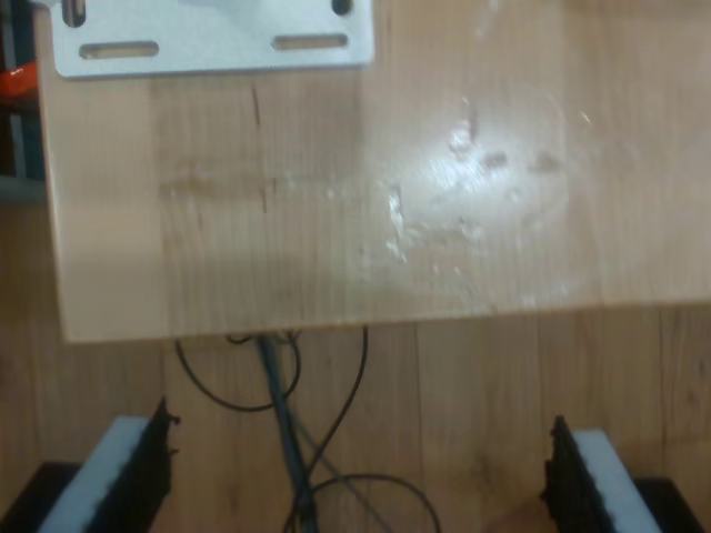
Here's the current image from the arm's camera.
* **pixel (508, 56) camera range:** 0.29 m
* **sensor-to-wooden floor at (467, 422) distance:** 1.16 m
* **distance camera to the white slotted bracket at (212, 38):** 0.27 m
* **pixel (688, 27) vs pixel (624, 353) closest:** pixel (688, 27)
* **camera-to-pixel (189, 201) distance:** 0.28 m
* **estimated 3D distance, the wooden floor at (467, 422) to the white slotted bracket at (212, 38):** 0.99 m
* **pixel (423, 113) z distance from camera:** 0.29 m
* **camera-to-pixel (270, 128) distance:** 0.28 m
